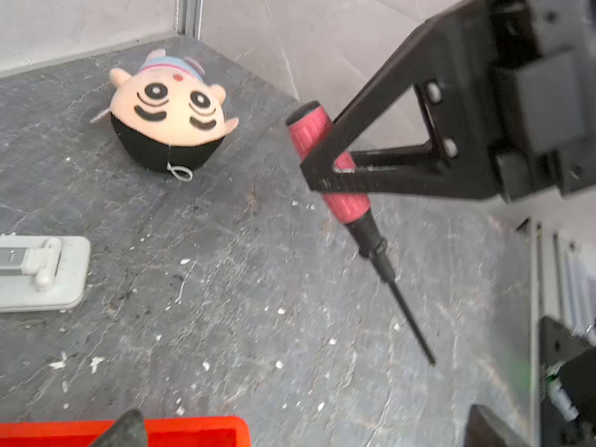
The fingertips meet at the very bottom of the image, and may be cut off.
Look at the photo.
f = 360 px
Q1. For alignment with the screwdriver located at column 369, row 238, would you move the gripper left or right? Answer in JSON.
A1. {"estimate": "right"}

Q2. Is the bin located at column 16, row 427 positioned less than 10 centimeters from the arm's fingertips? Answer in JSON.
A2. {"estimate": false}

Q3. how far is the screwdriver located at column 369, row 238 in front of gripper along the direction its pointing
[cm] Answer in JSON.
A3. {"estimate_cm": 10.3}

